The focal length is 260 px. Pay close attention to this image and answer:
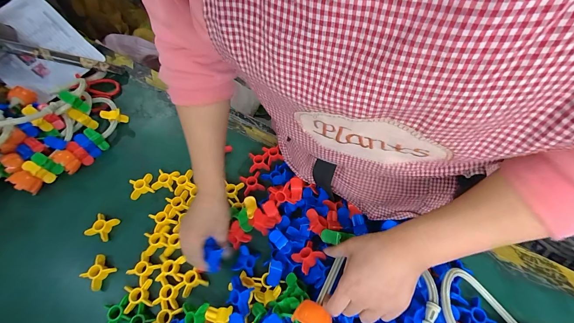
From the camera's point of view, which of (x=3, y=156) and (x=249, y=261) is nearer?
(x=249, y=261)

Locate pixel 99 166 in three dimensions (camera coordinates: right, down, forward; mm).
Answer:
(-386, 9, 543)

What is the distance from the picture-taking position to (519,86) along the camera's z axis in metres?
0.132

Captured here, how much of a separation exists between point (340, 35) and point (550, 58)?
99 millimetres

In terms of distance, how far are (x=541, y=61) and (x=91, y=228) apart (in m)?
0.592

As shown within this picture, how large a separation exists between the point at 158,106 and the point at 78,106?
0.154 meters

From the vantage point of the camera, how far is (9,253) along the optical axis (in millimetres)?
446

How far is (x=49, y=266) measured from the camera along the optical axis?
1.439 feet

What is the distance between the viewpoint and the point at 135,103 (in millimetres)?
641

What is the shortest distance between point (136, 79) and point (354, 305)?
0.710 metres

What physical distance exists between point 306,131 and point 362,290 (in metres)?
0.186

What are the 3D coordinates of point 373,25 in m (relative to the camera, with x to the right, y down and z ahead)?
(0.047, -0.074, 0.143)

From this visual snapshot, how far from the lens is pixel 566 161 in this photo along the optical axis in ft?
0.666

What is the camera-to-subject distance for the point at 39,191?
1.650 ft

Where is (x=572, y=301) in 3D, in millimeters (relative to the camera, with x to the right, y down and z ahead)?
(449, 220, 414)

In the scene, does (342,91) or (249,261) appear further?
(249,261)

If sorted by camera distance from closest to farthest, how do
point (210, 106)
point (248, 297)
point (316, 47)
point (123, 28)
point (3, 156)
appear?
point (316, 47) → point (210, 106) → point (248, 297) → point (3, 156) → point (123, 28)

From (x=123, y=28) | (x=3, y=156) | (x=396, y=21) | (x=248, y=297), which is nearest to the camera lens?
(x=396, y=21)

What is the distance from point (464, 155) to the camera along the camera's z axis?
19.5 cm

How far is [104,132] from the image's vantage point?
0.563 metres

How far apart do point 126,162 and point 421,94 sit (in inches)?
22.62

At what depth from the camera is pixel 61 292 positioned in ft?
1.403

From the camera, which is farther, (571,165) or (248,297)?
(248,297)
